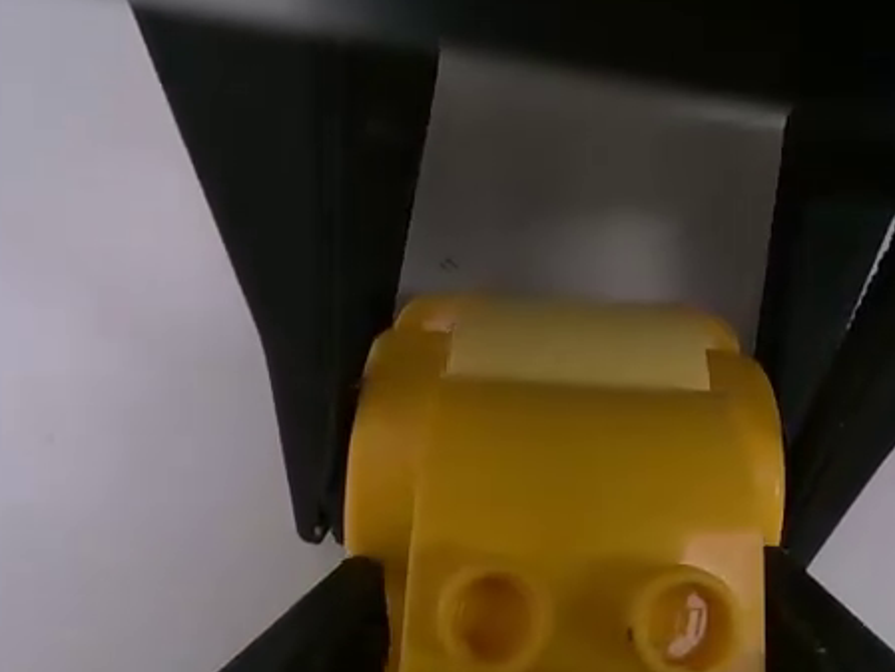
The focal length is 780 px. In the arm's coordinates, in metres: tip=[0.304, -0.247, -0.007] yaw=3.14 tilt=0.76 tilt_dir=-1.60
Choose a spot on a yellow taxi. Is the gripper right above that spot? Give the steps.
Yellow taxi: at (585, 489)
Where the gripper would land: (565, 597)
Offset right in the picture ~ 0.001 m
Offset up in the picture ~ 0.011 m
Picture right, in the arm's axes = (cos(yaw), sin(yaw)) = (cos(3.14), sin(3.14)) = (-1.000, 0.002)
Picture up, in the arm's axes = (-sin(yaw), cos(yaw)) = (-0.002, -1.000)
Move = offset right * picture right + offset up * picture up = 0.001 * (-1.000, 0.002) + 0.011 * (-0.002, -1.000) = (-0.001, -0.011) m
New position = tip + move = (0.304, -0.247) + (-0.001, -0.011) = (0.303, -0.258) m
Length of the move = sqrt((-0.001)**2 + (-0.011)**2) = 0.011 m
Lined up (within 0.02 m)? 0.011 < 0.02, so yes
